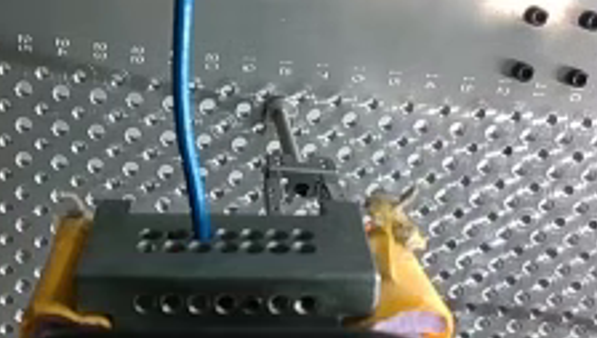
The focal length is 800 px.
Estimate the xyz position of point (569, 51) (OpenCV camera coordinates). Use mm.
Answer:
(150, -65, 469)

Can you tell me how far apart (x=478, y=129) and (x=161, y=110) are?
184 millimetres

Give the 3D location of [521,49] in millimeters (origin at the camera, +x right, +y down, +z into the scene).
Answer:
(123, -66, 465)

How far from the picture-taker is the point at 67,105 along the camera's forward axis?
45.5cm

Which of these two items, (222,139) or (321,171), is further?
(222,139)

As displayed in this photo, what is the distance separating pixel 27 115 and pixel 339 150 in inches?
7.19

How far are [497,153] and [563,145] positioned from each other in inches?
1.50

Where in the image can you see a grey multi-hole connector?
[222,294]

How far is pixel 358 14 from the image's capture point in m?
0.452

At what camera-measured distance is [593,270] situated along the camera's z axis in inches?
20.34

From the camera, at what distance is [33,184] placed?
18.39 inches

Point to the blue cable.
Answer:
[187, 41]

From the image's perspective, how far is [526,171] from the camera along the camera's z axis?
1.611 feet

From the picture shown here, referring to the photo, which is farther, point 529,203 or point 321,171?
point 529,203

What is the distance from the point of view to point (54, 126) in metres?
0.459

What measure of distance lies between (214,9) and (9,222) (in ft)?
0.584

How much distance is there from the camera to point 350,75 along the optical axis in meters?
0.462

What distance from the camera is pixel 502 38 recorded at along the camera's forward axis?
0.462 m
